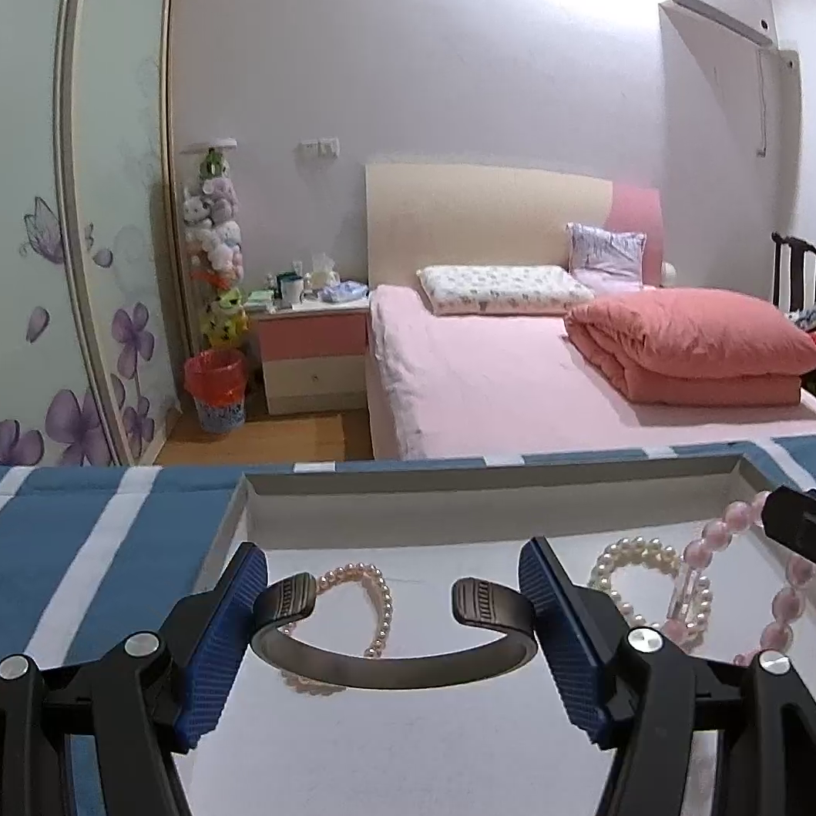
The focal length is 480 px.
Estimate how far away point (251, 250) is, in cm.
196.3
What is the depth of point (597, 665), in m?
0.067
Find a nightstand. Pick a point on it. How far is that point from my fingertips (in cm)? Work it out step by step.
Where the fingertips would meet: pixel (393, 550), depth ~ 13.1 cm
Nightstand: pixel (311, 344), depth ~ 185.1 cm
Ahead = object depth - fingertip depth = 185.1 - 13.1 = 172.0 cm
Right of the fingertips ~ -32.5 cm
Down from the fingertips ~ -35.8 cm
Total distance = sqrt(ahead**2 + right**2 + down**2) = sqrt(172.0**2 + (-32.5)**2 + (-35.8)**2) = 178.7 cm
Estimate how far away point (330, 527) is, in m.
0.255
